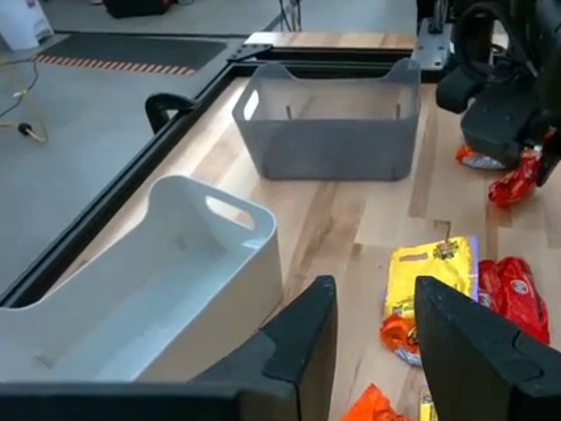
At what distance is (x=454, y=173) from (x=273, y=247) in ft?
0.791

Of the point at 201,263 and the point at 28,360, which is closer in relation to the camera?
the point at 28,360

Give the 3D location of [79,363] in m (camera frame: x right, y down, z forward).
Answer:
(-0.160, 0.123, 0.363)

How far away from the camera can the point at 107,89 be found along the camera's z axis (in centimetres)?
293.9

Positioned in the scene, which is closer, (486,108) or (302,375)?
(302,375)

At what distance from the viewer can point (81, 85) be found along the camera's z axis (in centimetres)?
305.4

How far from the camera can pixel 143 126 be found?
250.3 cm

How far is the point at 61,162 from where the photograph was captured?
2.355 metres

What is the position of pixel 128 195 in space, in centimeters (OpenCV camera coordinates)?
(-17.2, -1.6, 51.8)

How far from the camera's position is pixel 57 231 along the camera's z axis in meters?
1.941

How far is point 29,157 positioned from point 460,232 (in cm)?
256.8

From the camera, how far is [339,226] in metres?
0.424

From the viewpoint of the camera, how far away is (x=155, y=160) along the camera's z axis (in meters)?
0.555

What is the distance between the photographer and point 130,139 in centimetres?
241.6

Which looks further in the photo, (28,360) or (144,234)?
(144,234)

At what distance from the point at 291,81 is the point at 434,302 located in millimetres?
507

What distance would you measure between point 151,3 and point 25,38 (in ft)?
3.260

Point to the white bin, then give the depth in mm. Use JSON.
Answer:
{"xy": [136, 294], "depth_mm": 405}
